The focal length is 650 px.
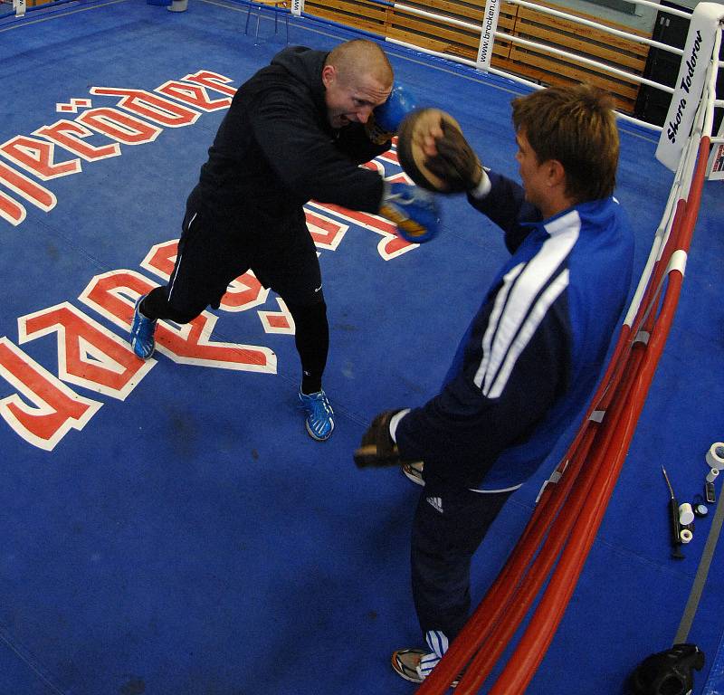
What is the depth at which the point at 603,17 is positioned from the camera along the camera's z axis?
7.16m

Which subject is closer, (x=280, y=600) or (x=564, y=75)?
(x=280, y=600)

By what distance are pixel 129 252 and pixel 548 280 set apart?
2880 mm

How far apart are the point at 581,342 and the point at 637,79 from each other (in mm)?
4940

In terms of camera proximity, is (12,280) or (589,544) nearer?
(589,544)

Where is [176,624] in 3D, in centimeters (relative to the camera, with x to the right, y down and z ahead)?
(-60, 89, 210)

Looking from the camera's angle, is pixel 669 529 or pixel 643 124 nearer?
pixel 669 529

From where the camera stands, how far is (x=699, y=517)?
8.44 feet

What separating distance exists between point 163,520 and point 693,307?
10.1 feet

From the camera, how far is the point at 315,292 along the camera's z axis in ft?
8.22

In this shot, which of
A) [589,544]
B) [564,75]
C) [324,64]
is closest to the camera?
[589,544]

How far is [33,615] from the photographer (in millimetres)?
2072

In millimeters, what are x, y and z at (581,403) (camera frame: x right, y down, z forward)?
(525, 133, 1567)

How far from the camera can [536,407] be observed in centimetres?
141

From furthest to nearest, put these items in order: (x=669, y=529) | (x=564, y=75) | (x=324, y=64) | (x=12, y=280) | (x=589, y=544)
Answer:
(x=564, y=75), (x=12, y=280), (x=669, y=529), (x=324, y=64), (x=589, y=544)

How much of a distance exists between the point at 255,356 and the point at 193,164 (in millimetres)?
1953

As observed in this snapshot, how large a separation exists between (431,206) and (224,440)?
1.36m

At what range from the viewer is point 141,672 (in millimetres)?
1979

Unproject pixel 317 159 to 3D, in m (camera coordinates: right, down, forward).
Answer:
(-0.12, -0.52, 1.81)

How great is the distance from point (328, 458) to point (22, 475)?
116 cm

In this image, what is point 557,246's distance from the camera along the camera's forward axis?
135 cm

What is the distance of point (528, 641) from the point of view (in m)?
1.07

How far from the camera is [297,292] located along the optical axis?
2463 mm
